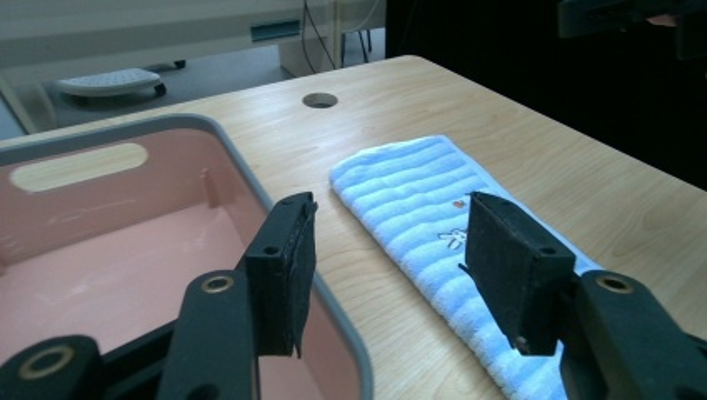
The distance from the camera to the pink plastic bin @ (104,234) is two hundred ninety-four millimetres.
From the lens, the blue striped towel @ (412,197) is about three hundred twenty-four millimetres away.
